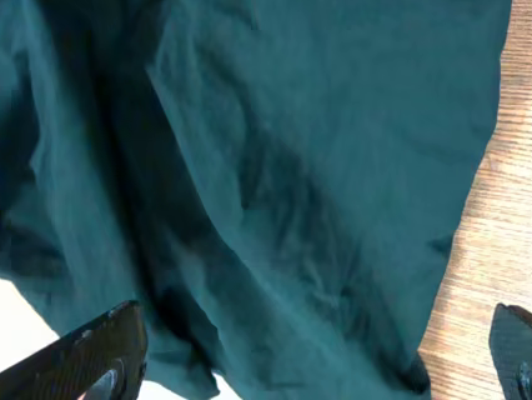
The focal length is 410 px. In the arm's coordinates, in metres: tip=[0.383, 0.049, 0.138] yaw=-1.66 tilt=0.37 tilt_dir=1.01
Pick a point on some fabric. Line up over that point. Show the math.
Fabric: pixel (215, 110)
Where the gripper would land: (412, 174)
Offset right in the picture ~ -0.122 m
Offset up in the picture ~ 0.030 m
Picture right, in the arm's axes = (cos(yaw), sin(yaw)) = (cos(-1.66), sin(-1.66)) = (-0.089, -0.996)
Picture up, in the arm's axes = (-sin(yaw), cos(yaw)) = (0.996, -0.089)
Move = offset right * picture right + offset up * picture up = -0.122 * (-0.089, -0.996) + 0.030 * (0.996, -0.089) = (0.041, 0.119) m
Target = tip + move = (0.383, 0.049) + (0.041, 0.119) = (0.424, 0.168) m
Distance to move = sqrt(0.041**2 + 0.119**2) = 0.126 m
Lined up before moving (within 0.02 m)? 0.126 >= 0.02, so no
